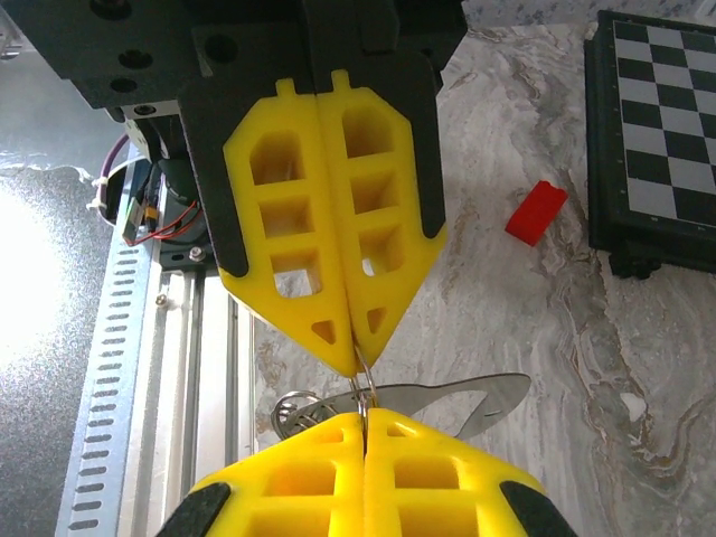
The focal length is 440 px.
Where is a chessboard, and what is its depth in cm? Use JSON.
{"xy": [650, 67], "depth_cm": 49.9}
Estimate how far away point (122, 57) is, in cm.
9.2
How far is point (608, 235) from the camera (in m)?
0.396
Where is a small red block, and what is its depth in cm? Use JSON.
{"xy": [528, 224], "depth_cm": 40.4}
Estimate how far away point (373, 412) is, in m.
0.091
